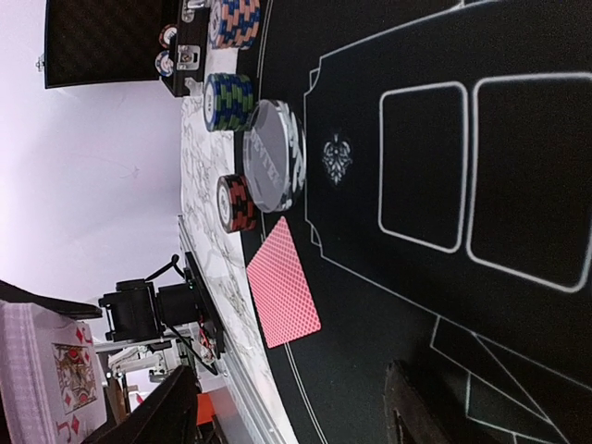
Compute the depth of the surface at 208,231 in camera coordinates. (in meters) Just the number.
0.365
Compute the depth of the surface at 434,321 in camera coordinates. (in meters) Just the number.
0.087
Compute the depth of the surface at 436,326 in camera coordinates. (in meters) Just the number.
0.086
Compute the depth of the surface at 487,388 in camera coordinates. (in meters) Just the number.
0.068
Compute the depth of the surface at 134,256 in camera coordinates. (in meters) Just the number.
0.622
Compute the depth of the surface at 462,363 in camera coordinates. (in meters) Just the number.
0.076
